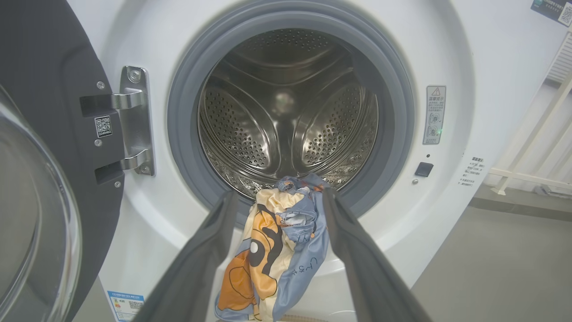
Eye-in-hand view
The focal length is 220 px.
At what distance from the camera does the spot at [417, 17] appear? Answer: 9.3 inches
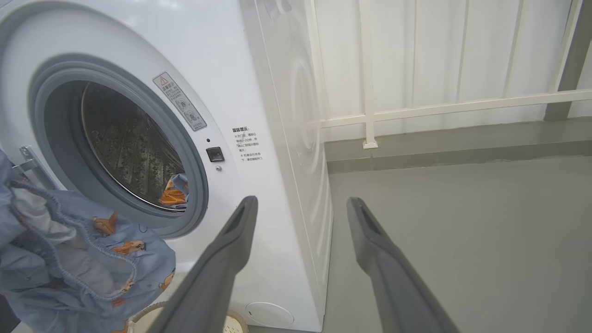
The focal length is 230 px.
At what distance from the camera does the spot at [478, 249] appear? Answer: 25.0 inches
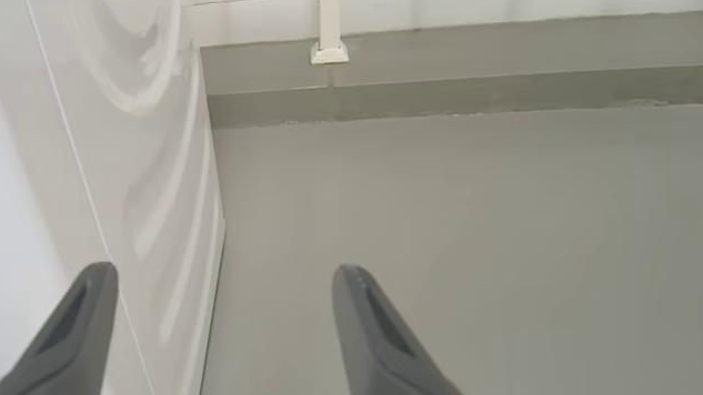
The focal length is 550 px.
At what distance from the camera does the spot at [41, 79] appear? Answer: 9.0 inches
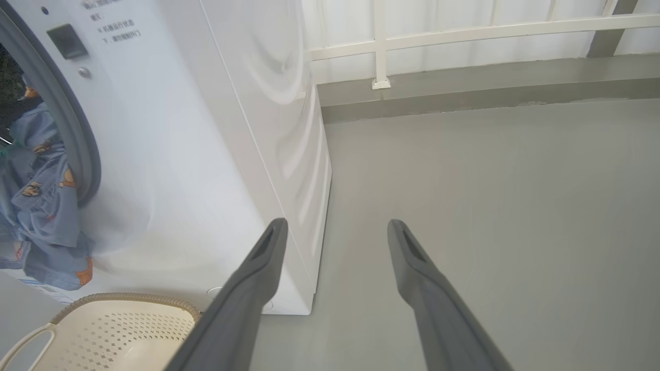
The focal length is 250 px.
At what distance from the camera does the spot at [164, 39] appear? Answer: 6.2 inches
